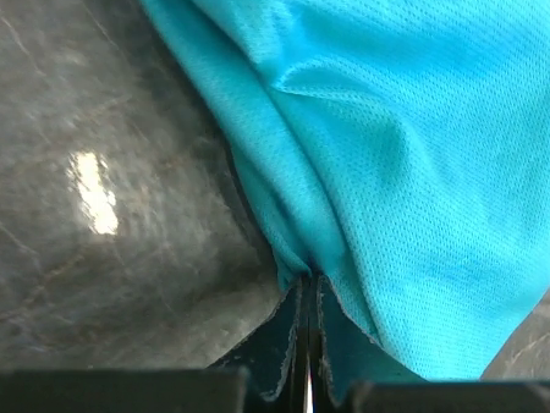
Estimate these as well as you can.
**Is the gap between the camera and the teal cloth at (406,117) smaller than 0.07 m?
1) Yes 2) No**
2

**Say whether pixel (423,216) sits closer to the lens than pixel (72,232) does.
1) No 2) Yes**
1

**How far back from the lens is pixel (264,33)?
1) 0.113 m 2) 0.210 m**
1

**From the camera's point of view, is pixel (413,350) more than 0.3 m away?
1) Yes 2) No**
2

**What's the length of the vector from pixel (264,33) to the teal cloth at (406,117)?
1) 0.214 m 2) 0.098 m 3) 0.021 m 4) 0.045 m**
4

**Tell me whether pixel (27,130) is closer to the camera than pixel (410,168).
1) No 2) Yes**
2

